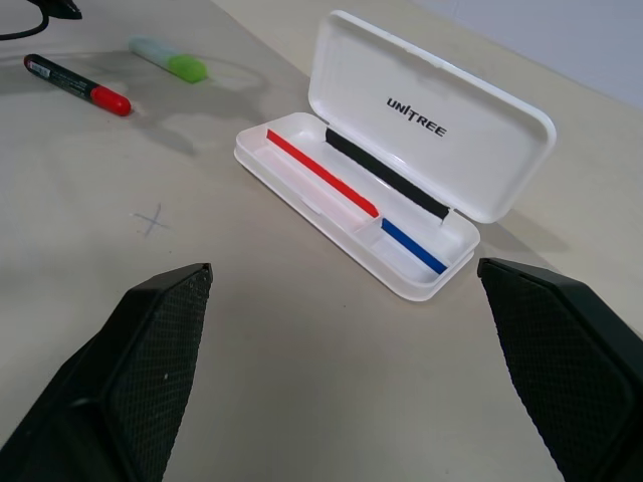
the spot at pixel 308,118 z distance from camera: 14.6 in
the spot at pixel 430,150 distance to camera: 12.3 in
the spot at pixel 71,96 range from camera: 14.5 in
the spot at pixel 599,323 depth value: 2.5 in
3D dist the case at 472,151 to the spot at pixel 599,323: 9.8 in
